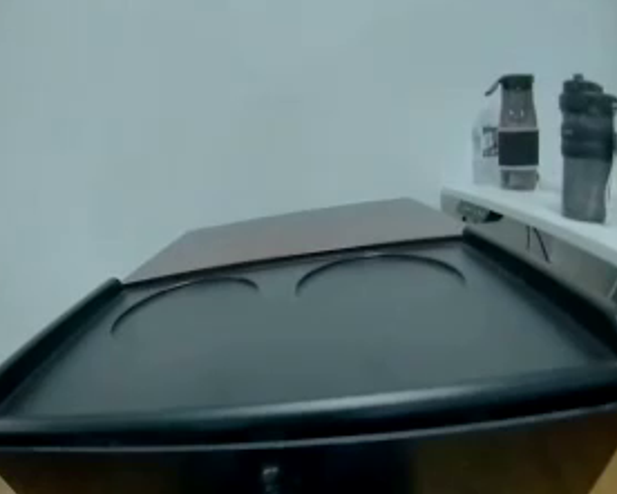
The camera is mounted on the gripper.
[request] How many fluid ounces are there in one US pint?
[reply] 16 fluid ounces
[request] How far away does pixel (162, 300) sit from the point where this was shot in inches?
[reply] Somewhere near 6.6 in.
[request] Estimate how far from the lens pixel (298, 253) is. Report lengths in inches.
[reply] Approximately 8.0 in.
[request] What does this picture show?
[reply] It shows a black tray-like surface with a raised rim and two curved outlines, in front of a pale wall, with bottles on a white shelf to the right.
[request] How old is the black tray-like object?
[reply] I can't tell its age from the photo.
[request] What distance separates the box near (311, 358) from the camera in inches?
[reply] Approximately 4.5 in.
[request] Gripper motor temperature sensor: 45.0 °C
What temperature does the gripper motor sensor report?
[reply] 45.0 °C
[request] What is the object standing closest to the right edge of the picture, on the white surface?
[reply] It is a dark drinking bottle.
